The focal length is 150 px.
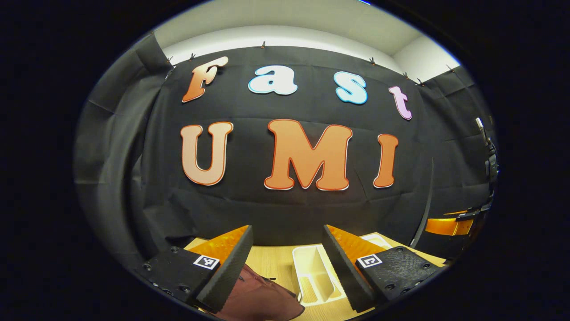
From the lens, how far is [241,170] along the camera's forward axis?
0.56 metres

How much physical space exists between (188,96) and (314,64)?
0.72 metres

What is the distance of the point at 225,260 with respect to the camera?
6.4 centimetres

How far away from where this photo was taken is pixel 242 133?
1.831 feet

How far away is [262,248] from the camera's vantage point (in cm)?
62.2

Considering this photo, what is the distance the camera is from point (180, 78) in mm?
558

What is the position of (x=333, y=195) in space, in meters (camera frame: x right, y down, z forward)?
(0.220, 0.169, 0.603)

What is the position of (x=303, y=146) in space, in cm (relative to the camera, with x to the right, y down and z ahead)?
(7.5, -7.4, 57.4)

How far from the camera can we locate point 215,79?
0.56 metres

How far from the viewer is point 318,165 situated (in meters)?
0.58

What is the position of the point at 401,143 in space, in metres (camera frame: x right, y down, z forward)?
(0.661, -0.127, 0.608)

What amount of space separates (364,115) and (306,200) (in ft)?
1.80

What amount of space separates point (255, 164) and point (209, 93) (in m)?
0.48

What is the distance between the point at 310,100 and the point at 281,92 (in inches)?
5.49

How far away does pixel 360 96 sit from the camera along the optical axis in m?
0.60

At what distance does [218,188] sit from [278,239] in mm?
409

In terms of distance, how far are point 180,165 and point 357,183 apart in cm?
87.9

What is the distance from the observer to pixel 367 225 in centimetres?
65.1
